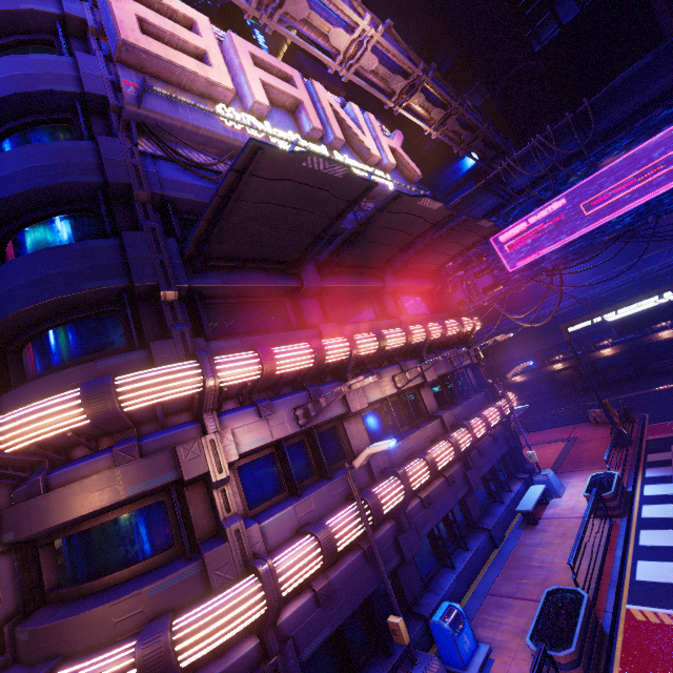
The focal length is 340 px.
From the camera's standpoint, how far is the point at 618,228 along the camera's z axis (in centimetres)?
1838

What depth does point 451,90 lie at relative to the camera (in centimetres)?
2280

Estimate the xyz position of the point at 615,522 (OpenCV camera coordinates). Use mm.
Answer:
(10118, 6726, 12195)

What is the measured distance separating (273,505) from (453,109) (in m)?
27.2

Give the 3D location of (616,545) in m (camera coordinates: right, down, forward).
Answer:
(9.17, 6.83, 11.02)

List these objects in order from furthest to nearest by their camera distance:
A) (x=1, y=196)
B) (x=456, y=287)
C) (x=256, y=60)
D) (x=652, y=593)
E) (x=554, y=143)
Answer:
(x=456, y=287)
(x=554, y=143)
(x=256, y=60)
(x=652, y=593)
(x=1, y=196)

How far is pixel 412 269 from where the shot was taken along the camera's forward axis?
17.4 m

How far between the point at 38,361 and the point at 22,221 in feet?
12.1

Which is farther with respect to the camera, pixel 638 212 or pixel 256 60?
pixel 638 212

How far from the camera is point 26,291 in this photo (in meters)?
7.68

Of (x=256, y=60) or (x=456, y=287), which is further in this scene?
(x=456, y=287)

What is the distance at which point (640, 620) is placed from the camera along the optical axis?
8359mm

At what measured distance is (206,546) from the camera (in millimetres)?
7141

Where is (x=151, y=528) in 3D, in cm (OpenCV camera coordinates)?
(-406, 422, 739)

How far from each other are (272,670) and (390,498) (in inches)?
181

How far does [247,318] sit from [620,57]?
82.0 metres

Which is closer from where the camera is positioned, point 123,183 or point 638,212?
point 123,183

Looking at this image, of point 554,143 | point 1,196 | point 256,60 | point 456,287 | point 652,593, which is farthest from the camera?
point 456,287

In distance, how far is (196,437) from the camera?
25.6 ft

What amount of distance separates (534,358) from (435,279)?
30959mm

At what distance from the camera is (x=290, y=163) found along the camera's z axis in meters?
7.49

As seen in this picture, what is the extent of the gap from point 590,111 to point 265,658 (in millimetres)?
21717

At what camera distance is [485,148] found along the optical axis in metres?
29.8
